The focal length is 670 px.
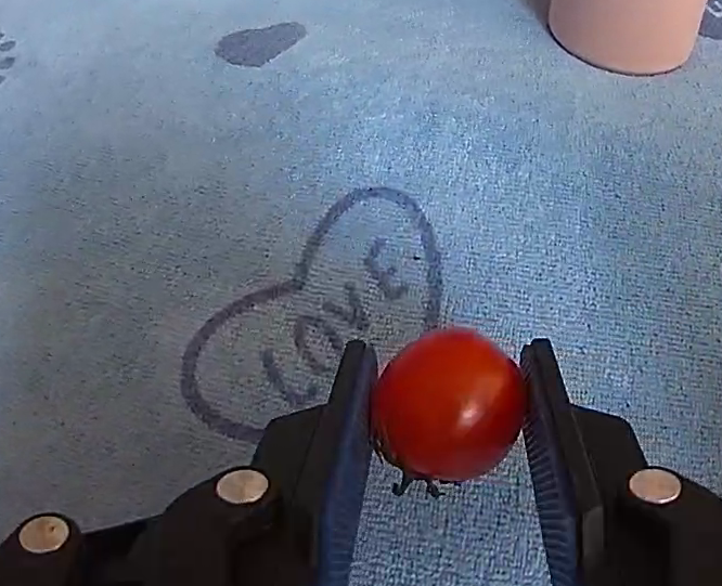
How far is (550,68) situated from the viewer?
22.8 cm

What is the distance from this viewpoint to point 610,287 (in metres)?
0.170

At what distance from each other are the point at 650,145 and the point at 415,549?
14.9cm

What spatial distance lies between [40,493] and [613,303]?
15.1 cm

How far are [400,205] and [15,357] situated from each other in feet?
0.378

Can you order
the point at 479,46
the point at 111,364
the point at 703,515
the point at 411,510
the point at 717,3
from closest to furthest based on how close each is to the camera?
1. the point at 703,515
2. the point at 411,510
3. the point at 111,364
4. the point at 479,46
5. the point at 717,3

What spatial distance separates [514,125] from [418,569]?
14.2 centimetres

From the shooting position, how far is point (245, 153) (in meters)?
0.201

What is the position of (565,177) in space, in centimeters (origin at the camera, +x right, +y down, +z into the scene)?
(6.2, -3.5, 19.4)

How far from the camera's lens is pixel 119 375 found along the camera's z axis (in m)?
0.157

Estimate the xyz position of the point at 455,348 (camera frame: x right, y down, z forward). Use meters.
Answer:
(0.016, 0.009, 0.111)

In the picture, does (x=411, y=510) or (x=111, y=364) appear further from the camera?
(x=111, y=364)

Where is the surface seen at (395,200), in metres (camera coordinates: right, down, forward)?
(0.010, -0.026, 0.189)

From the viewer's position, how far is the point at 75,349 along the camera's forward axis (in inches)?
6.35

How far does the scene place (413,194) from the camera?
0.191 metres

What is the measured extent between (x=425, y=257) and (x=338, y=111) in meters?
0.065

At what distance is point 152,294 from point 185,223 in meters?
0.025

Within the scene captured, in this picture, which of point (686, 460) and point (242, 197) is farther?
point (242, 197)

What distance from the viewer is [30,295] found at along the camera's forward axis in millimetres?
170

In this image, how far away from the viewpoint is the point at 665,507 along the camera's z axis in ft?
0.241

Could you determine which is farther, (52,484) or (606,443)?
(52,484)

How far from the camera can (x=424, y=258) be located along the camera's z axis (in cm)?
17.7

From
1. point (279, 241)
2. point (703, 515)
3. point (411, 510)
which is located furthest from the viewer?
point (279, 241)
